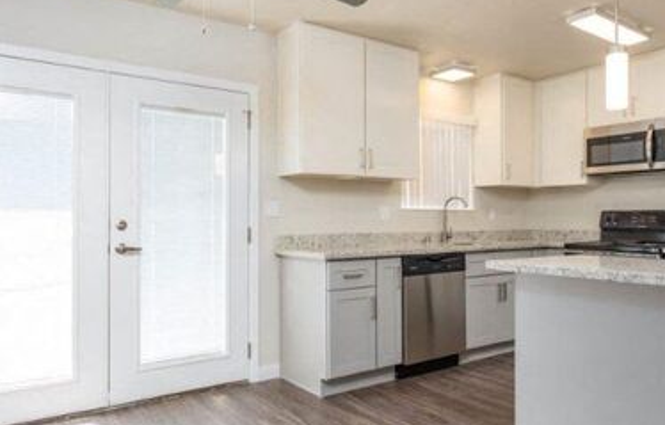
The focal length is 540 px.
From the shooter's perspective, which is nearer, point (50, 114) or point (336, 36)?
point (50, 114)

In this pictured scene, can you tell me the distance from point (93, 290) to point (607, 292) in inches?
107

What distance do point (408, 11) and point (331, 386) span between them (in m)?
2.47

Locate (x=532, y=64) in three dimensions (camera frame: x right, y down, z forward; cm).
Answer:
(173, -127, 464)

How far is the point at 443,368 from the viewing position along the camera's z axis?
400 centimetres

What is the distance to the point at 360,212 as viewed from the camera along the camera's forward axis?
436 centimetres

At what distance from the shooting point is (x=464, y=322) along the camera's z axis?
4.06 meters

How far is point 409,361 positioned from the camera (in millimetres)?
3774

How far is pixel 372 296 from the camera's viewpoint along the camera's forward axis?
11.9 feet

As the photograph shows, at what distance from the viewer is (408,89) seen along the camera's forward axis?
420cm

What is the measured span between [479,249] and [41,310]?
9.73ft

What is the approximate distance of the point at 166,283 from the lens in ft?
11.4

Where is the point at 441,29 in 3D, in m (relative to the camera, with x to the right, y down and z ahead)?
(0.78, -1.28, 3.83)

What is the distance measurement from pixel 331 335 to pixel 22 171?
197 cm

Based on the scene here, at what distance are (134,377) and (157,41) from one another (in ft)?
6.79

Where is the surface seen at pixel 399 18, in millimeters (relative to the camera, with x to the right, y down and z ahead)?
(452, -1279, 3640)

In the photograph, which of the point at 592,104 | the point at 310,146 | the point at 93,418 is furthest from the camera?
the point at 592,104

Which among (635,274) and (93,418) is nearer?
(635,274)

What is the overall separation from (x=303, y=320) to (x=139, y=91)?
176 centimetres

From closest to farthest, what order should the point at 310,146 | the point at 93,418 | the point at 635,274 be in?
the point at 635,274, the point at 93,418, the point at 310,146

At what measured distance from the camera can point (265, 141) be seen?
3866mm

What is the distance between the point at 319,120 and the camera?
375cm
